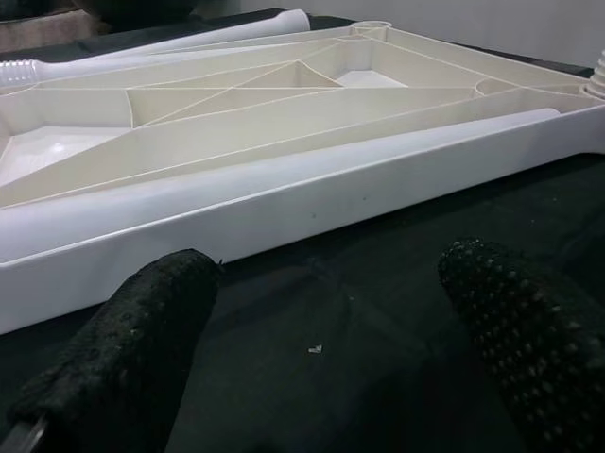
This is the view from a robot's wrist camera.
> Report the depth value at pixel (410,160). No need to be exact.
about 8 inches
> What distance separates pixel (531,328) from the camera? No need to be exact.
about 3 inches
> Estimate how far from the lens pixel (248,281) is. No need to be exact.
about 8 inches
